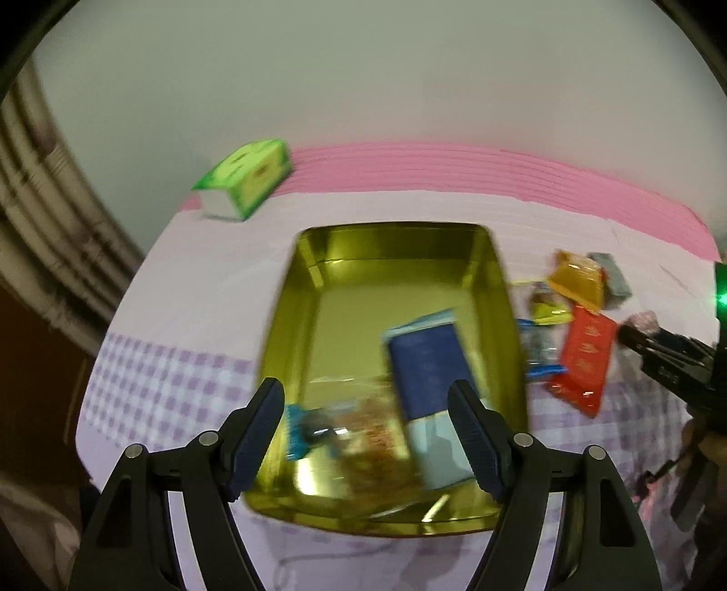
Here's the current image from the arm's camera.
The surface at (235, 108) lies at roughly 368 mm from the camera.
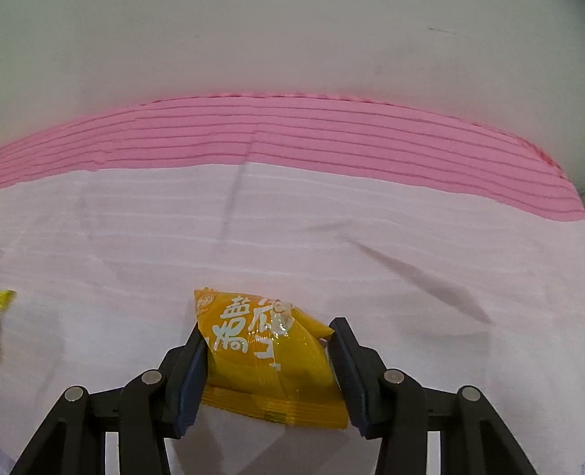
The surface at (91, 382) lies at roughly 95 mm from the camera.
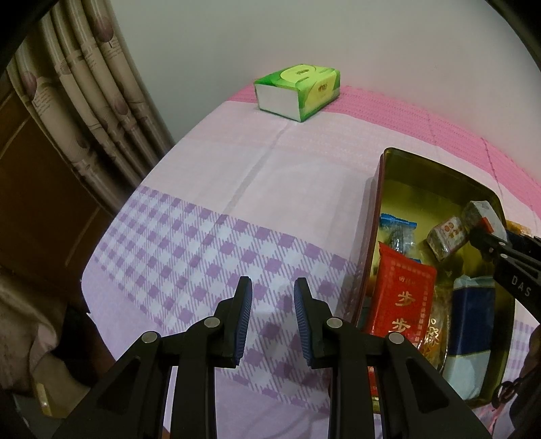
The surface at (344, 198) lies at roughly 210 mm from the camera.
